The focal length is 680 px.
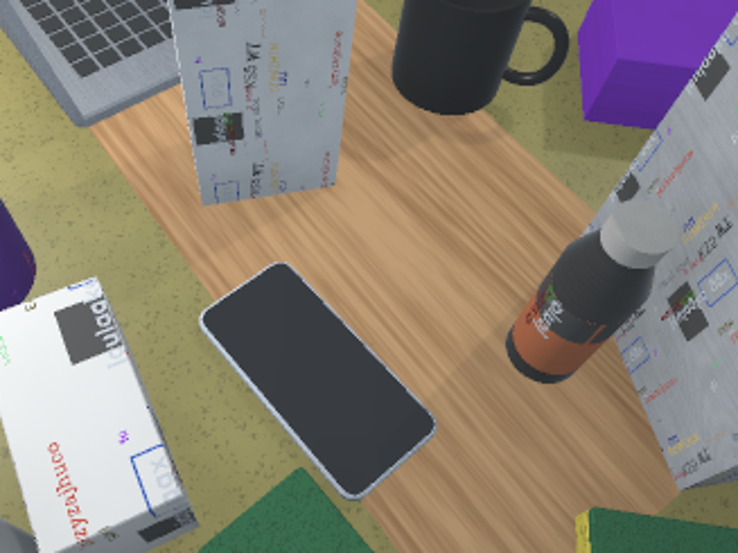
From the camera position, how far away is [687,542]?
1.199 feet

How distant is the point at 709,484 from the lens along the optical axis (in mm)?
402

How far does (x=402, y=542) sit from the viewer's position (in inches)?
14.55

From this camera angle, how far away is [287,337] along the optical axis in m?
0.414

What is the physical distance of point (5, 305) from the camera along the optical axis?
39.3 cm

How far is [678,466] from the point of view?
0.402m

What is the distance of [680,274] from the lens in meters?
0.381

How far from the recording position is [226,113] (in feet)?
1.301

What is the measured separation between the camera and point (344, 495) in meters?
0.371
